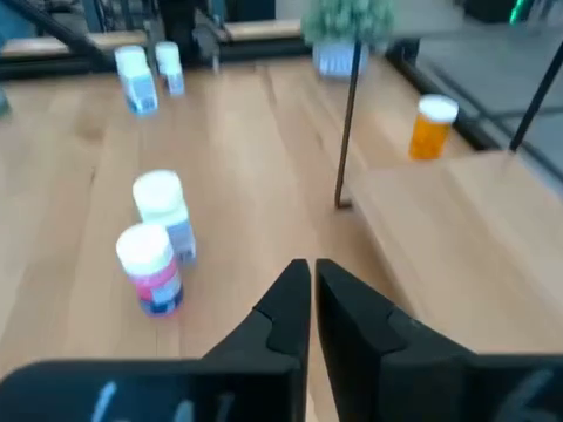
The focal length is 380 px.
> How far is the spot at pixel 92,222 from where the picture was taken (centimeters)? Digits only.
39.7
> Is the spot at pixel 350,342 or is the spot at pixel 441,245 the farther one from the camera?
spot at pixel 441,245
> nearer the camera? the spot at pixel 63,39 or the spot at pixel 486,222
spot at pixel 486,222
